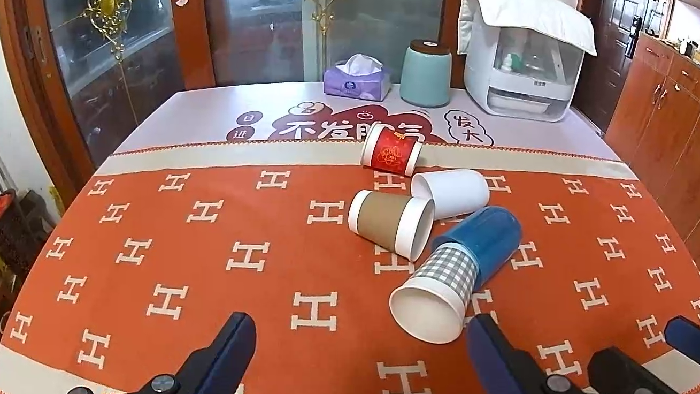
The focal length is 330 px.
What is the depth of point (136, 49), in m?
0.712
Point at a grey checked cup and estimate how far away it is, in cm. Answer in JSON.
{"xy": [436, 290], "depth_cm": 27.5}
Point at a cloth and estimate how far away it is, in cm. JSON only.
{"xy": [531, 13], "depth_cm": 50.5}
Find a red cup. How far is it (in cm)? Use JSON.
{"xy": [391, 149], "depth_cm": 46.5}
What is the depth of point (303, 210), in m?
0.438
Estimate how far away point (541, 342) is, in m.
0.307
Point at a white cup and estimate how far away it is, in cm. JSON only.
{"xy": [452, 192], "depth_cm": 40.1}
